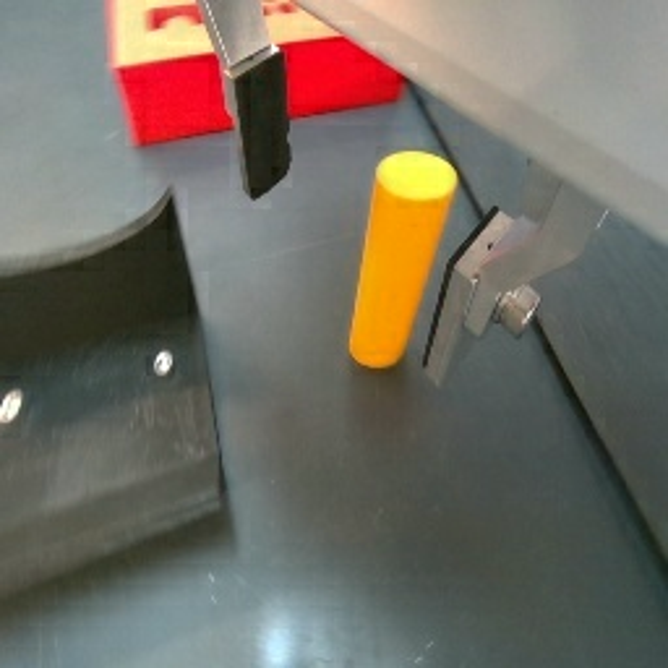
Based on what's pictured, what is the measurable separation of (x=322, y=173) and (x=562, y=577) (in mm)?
251

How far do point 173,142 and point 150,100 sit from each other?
0.097ft

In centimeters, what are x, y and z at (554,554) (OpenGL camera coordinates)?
(11.7, -8.5, -20.6)

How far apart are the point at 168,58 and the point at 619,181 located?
11.82 inches

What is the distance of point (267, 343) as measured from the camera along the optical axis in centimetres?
24.8

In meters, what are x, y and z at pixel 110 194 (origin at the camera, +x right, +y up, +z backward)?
(-0.156, 0.076, -0.293)

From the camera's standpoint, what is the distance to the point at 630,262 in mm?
232

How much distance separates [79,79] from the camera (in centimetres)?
34.9

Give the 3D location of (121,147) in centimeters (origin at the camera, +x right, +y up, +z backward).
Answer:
(-16.0, 10.9, -31.6)

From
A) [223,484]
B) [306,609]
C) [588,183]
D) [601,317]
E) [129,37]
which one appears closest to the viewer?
[588,183]

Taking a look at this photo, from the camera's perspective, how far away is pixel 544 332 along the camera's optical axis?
0.259 metres

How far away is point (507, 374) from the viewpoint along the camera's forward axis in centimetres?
25.1

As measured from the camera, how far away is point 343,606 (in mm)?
190

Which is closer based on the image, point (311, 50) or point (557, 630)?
point (557, 630)

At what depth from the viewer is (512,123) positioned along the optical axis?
0.229 ft

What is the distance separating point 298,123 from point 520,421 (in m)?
0.244

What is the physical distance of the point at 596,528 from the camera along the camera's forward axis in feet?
0.701

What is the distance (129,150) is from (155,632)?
0.259 m

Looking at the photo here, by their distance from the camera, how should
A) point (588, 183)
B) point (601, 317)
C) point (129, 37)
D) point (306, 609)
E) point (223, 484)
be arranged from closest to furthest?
point (588, 183) < point (306, 609) < point (223, 484) < point (601, 317) < point (129, 37)

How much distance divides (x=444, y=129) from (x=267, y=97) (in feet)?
0.763

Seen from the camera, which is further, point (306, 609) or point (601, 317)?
point (601, 317)

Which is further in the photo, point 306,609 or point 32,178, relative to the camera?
point 32,178

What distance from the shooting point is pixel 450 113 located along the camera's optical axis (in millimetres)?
339
